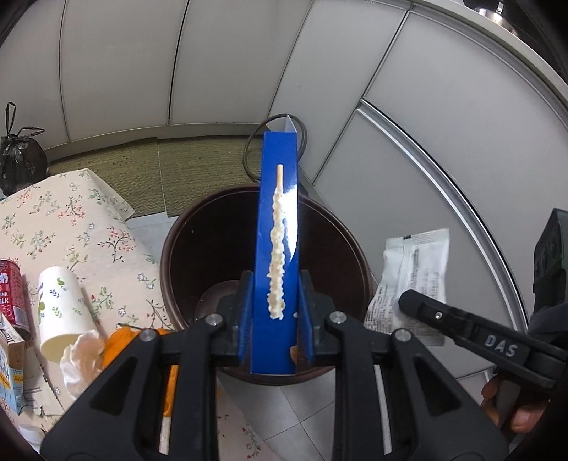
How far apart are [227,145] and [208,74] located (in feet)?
1.02

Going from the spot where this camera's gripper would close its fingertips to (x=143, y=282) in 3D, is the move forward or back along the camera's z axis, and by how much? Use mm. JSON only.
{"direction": "forward", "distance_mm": 72}

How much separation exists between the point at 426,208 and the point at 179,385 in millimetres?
487

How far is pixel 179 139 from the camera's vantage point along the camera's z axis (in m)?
0.77

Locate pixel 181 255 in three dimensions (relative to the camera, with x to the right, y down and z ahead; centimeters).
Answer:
(-11.2, 3.9, 24.5)

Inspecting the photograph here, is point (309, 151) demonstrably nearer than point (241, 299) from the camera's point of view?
No

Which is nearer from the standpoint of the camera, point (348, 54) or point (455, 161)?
point (455, 161)

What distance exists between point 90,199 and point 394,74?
0.64m

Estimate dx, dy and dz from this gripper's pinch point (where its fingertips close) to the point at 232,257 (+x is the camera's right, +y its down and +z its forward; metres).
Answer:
(-0.081, 0.031, 0.277)

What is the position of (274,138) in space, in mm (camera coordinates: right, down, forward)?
(0, -56, 137)

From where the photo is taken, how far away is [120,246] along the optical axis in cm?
21.4

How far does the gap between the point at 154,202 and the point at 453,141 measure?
29.65 inches

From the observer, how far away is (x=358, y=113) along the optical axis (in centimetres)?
48.0

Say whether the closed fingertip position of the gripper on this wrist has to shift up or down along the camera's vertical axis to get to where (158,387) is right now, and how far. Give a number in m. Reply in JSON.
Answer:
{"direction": "down", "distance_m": 0.020}

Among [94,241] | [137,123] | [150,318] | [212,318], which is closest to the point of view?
[212,318]

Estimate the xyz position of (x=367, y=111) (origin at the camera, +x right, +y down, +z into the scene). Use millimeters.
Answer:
(229, -277, 455)

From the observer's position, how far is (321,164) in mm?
641

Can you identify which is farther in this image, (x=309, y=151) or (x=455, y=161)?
(x=309, y=151)

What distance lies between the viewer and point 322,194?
0.66m

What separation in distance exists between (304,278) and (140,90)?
755mm

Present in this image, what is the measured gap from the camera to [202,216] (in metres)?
0.27

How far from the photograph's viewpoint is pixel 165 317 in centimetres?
19.0

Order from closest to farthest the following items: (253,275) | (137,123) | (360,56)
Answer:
(253,275) → (360,56) → (137,123)

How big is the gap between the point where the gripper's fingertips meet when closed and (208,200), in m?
0.17

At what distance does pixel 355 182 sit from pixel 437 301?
18.30 inches

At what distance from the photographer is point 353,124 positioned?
503 mm

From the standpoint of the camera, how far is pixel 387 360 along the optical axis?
0.203 ft
